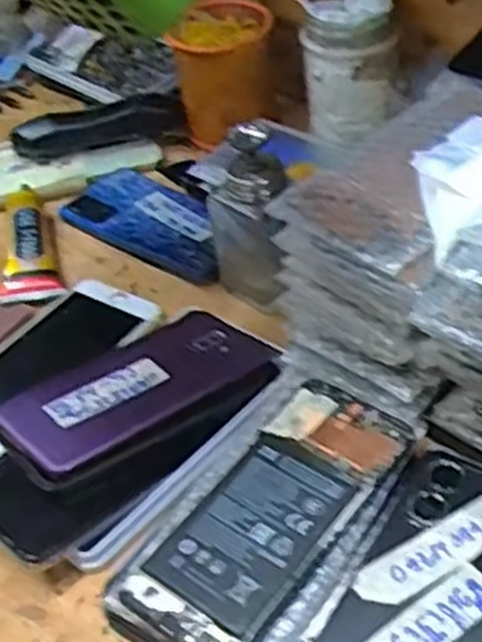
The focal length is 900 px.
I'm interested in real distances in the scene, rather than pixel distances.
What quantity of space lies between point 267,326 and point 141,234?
0.400ft

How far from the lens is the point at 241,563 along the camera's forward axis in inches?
16.91

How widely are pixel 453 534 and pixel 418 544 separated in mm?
18

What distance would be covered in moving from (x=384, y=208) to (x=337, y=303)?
68 millimetres

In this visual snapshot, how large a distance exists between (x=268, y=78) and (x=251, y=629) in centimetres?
49.0

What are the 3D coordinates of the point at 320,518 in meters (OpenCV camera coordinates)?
(0.039, 0.098, 0.443)

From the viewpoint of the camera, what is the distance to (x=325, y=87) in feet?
2.220

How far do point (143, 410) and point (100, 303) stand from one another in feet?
0.413

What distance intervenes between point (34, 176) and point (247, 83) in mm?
185

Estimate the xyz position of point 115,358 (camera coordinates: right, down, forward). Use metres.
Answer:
(-0.075, 0.022, 0.544)

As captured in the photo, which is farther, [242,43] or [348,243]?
[242,43]

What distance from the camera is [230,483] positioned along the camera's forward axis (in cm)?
46.5

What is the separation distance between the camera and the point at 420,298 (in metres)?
0.440

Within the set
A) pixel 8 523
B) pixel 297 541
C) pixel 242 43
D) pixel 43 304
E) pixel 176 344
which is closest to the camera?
pixel 297 541

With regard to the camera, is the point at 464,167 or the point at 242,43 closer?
the point at 464,167

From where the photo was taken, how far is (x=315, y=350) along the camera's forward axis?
1.752 ft

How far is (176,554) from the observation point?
0.436 m

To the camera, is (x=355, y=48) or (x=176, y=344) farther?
(x=355, y=48)

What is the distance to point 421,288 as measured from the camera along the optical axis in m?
0.444

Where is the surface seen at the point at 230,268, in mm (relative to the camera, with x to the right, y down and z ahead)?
(-7, -36, 618)

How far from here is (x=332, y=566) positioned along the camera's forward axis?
0.434 m

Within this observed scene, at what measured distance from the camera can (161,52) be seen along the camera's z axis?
0.842 metres

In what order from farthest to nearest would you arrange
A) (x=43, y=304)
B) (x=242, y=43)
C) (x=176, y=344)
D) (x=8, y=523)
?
(x=242, y=43), (x=43, y=304), (x=176, y=344), (x=8, y=523)
